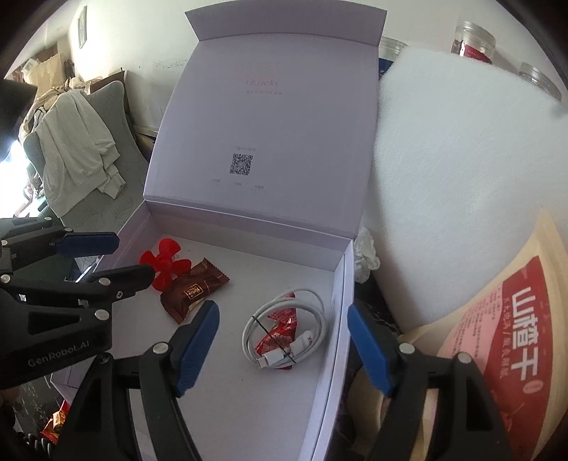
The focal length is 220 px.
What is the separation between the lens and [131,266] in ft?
0.38

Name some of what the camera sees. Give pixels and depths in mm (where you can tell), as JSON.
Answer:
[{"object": "coiled white cable", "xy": [288, 328]}, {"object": "tan snack pouch", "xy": [511, 330]}, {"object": "red plastic propeller", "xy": [165, 264], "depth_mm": 190}, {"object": "white garment", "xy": [78, 149]}, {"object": "brown candy wrapper", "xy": [194, 289], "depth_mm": 190}, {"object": "white gift box", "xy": [341, 319], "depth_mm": 151}]

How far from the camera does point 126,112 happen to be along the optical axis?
0.69 metres

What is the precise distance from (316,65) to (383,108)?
0.264 feet

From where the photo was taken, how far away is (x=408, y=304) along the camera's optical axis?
0.560 ft

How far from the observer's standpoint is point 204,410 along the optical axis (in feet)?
0.45

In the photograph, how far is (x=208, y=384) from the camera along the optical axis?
0.493ft

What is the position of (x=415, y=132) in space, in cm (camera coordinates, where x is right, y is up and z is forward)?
(10.6, 9.0, 13.3)

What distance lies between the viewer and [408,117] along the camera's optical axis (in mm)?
137

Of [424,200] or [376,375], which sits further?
[424,200]

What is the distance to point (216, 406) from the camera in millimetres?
139

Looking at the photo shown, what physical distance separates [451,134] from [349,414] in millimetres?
236

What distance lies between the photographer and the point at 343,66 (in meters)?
0.16

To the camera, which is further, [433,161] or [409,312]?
[409,312]

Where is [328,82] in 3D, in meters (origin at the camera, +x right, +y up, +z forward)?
(0.044, 0.156, 0.163)

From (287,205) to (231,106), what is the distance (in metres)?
0.12

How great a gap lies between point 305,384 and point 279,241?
132 mm

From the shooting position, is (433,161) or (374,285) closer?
(433,161)
